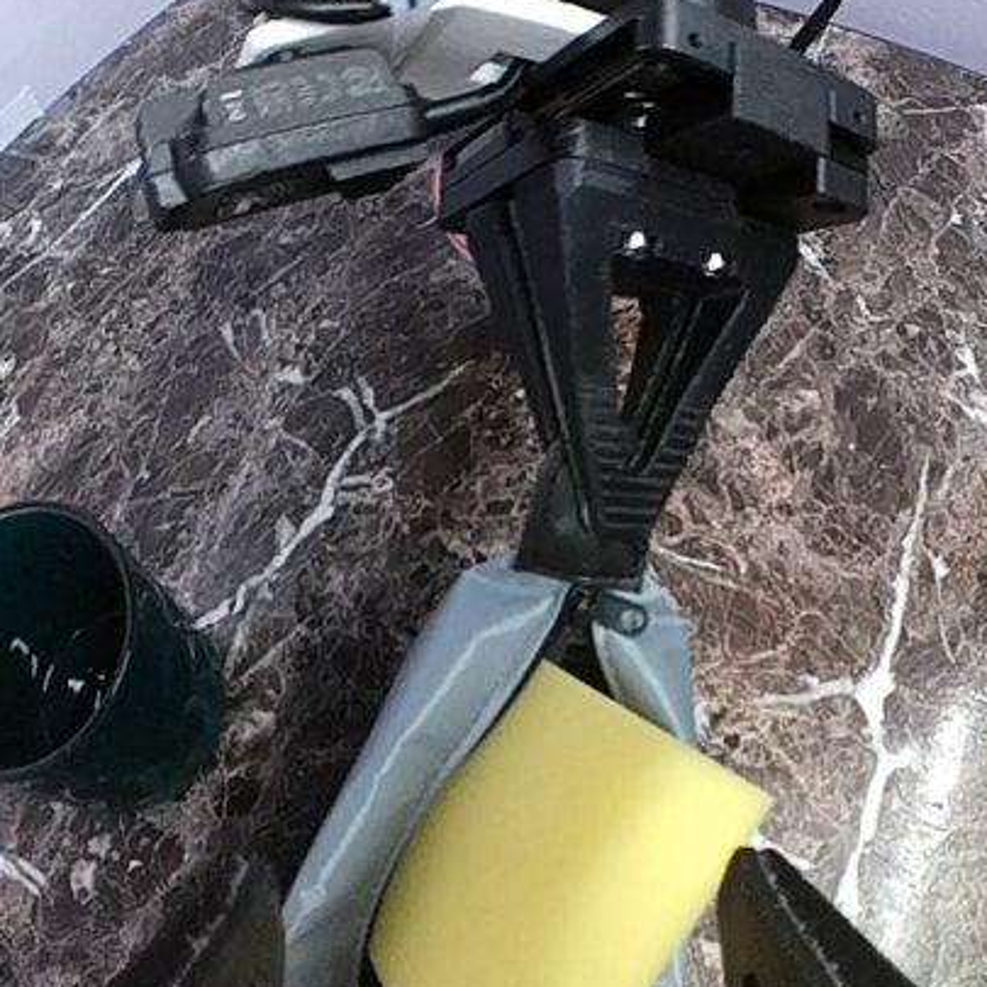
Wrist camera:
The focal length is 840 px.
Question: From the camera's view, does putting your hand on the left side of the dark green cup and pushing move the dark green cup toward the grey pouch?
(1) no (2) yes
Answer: 2

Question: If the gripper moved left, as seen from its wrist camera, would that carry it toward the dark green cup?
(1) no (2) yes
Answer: 2

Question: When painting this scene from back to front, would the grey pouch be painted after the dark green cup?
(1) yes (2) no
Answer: 1

